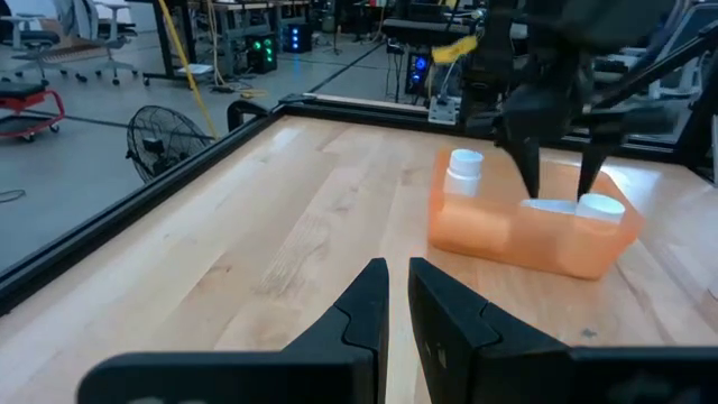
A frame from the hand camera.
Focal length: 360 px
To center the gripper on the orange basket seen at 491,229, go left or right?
right
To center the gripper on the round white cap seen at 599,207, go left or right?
right
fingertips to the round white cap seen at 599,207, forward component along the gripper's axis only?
19.6 cm
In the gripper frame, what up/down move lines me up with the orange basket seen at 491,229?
7.7 cm down
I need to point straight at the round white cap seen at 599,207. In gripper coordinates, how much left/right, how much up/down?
19.4 cm right, 5.2 cm down
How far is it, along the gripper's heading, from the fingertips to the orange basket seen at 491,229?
20.5 cm
